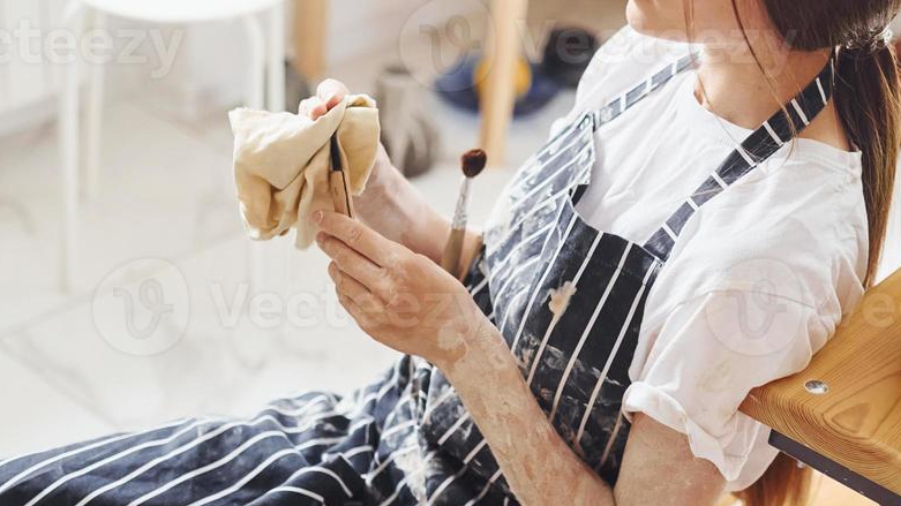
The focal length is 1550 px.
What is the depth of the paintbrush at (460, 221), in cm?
134.3
